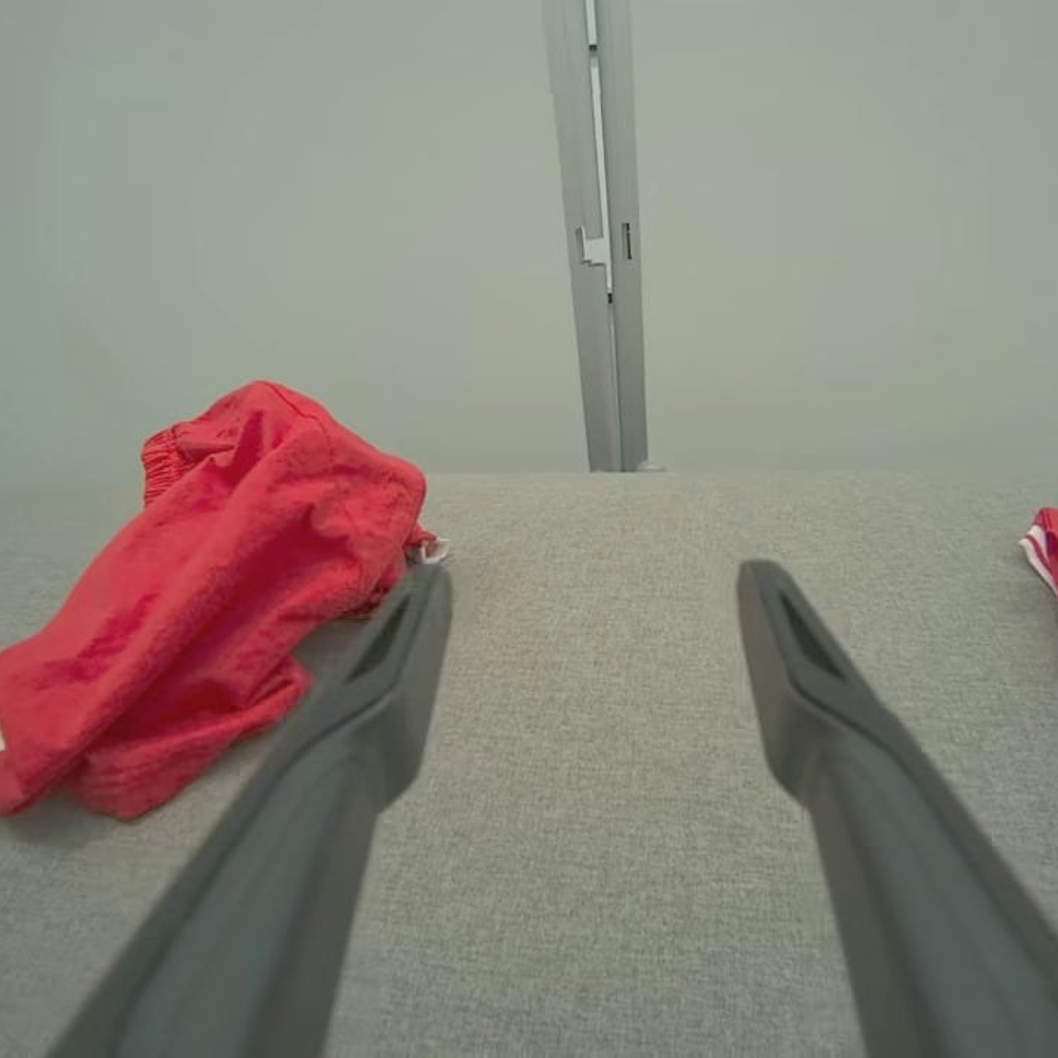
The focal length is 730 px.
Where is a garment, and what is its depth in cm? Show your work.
Pixel: (265, 545)
Endpoints: (17, 810), (344, 429)
Size in pixels = sqrt((344 - 17)^2 + (810 - 429)^2) = 502 px
Real size: about 18.6 cm
Depth = focal length * real size / size in pixels = 730 * 18.6 / 502 = 27.0 cm
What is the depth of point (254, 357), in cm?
87.6
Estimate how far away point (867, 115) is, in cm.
65.1
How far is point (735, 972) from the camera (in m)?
0.205
